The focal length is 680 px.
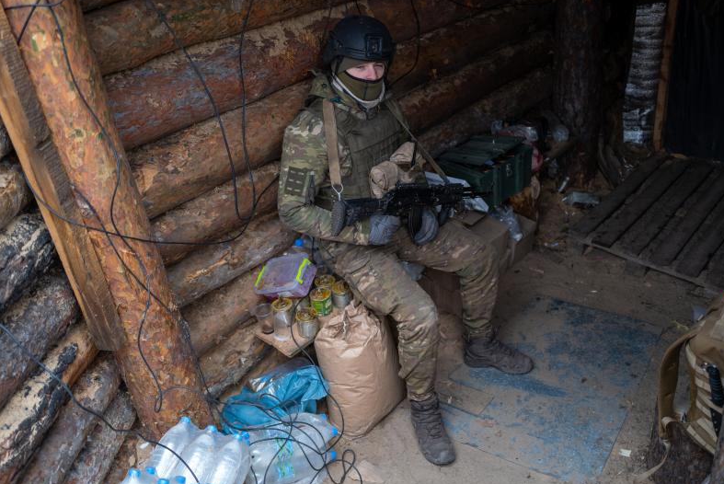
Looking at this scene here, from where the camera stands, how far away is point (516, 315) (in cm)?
522

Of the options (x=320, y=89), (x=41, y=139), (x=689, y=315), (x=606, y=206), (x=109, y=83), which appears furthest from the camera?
(x=606, y=206)

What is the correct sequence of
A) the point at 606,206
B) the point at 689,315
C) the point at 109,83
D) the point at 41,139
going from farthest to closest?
1. the point at 606,206
2. the point at 689,315
3. the point at 109,83
4. the point at 41,139

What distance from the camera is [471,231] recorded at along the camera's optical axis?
5.13 meters

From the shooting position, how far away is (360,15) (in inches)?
167

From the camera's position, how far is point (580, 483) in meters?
3.78

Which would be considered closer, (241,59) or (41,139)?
(41,139)

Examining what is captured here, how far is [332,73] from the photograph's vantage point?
13.1 feet

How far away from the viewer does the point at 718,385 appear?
3.02 meters

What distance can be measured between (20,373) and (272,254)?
1.76 meters

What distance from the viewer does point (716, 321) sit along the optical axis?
309 cm

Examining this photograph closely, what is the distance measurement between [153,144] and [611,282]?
151 inches

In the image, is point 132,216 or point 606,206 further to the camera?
point 606,206

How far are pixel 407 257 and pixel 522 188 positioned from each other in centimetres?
166

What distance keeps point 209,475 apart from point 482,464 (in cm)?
158

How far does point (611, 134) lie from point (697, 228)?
5.46 feet

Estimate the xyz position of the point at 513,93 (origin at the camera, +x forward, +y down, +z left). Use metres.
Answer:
(6.38, -1.41, -1.44)

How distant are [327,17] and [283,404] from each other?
8.02ft

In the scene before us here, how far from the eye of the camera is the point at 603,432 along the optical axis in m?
4.09

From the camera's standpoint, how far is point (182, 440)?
3.53 meters

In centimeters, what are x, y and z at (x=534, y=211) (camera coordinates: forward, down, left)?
(608, -28, -156)

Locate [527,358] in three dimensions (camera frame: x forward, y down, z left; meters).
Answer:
(4.68, 0.80, -1.14)

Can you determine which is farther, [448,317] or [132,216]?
[448,317]
